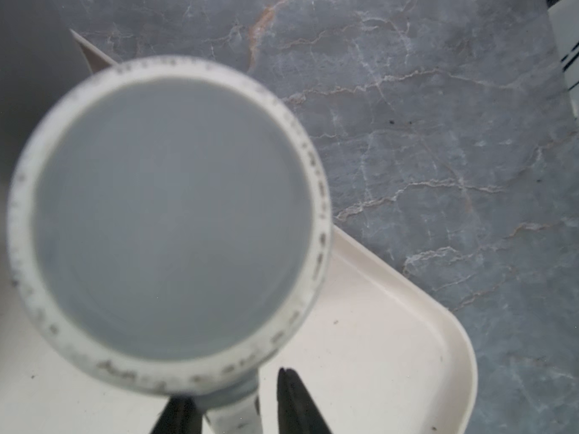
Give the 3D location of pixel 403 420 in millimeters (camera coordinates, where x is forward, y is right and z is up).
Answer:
(163, 58, -102)

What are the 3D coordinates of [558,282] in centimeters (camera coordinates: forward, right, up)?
(21.5, 16.8, -4.0)

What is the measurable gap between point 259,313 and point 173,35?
169mm

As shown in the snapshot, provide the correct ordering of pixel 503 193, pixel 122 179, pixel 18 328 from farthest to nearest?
1. pixel 503 193
2. pixel 18 328
3. pixel 122 179

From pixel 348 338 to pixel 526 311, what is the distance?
0.396 feet

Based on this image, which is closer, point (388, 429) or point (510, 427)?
point (388, 429)

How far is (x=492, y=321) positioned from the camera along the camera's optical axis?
0.638ft

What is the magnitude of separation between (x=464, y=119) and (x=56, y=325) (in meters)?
0.24

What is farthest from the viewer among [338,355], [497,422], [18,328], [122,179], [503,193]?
[503,193]

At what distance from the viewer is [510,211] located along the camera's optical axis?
0.698 feet

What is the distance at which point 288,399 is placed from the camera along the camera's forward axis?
0.250 feet

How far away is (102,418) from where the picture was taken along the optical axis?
11.5 centimetres

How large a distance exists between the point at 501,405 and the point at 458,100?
178 mm

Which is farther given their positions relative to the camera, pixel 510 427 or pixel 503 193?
pixel 503 193

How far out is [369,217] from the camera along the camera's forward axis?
178 mm

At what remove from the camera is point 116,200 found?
0.04m

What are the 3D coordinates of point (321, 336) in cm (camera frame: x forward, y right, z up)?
(15.4, 1.5, -6.0)

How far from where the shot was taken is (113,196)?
41 millimetres

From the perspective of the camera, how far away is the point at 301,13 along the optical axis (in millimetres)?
186

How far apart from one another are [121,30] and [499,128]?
0.812ft

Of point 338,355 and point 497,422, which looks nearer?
point 338,355

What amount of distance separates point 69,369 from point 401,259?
0.597 feet

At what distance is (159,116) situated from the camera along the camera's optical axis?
4.5cm
